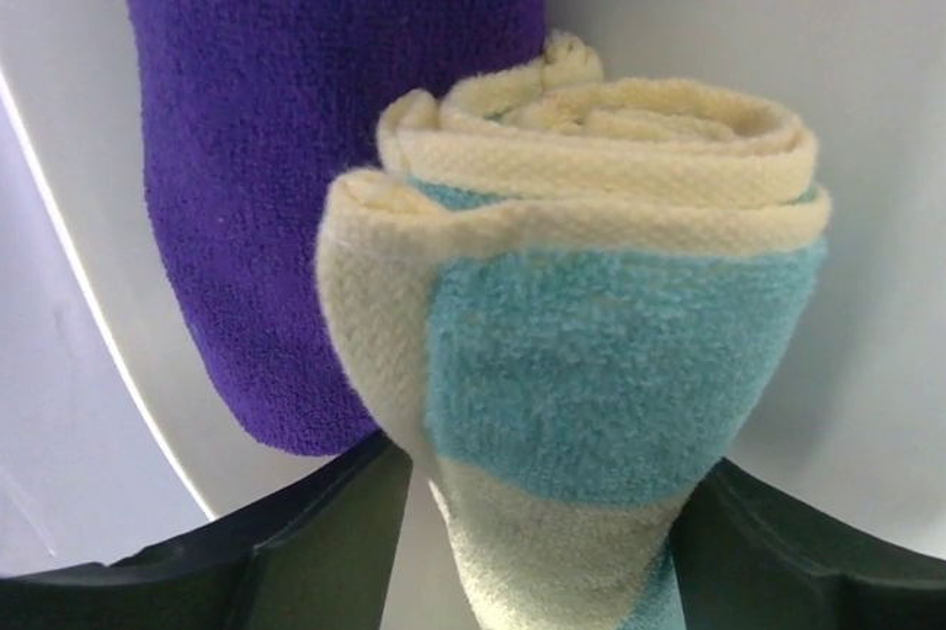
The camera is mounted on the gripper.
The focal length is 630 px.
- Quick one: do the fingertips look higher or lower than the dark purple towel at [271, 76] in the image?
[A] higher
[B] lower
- B
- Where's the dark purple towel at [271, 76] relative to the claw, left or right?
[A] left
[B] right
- A
